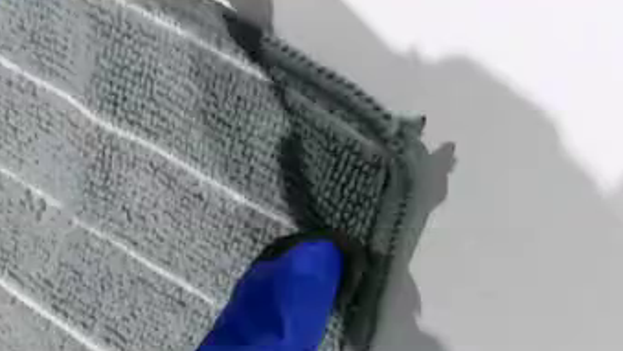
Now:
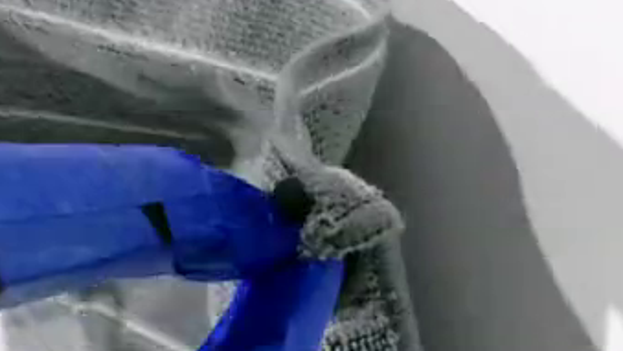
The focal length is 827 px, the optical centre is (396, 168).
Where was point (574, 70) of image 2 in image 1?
out of view
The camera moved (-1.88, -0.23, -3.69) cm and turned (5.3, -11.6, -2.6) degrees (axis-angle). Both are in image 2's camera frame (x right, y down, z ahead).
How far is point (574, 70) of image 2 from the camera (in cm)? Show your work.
In image 1: out of view, so can't triangulate
Depth: about 17.5 cm
